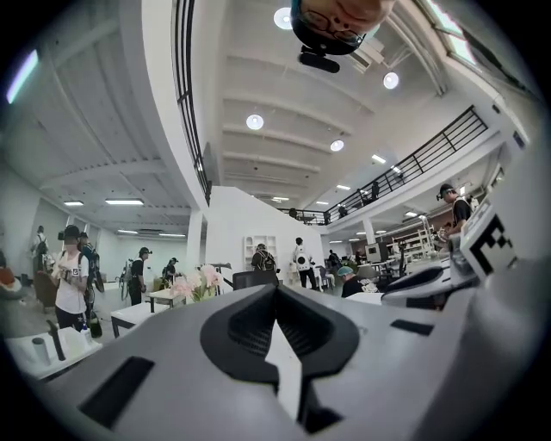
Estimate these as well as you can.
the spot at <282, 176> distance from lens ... 856.7 centimeters
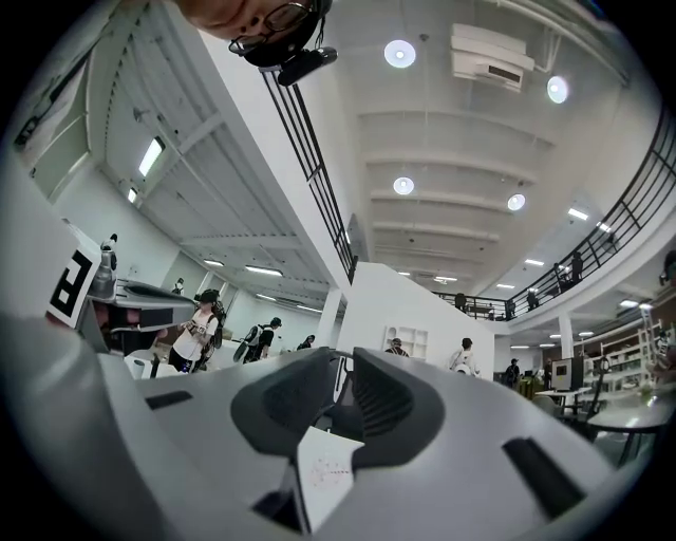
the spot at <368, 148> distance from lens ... 443.4 centimeters
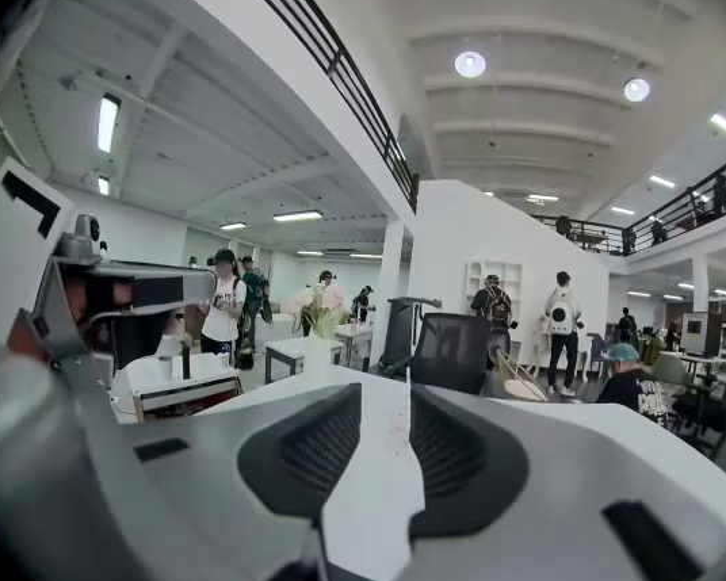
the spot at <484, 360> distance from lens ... 114.2 centimeters
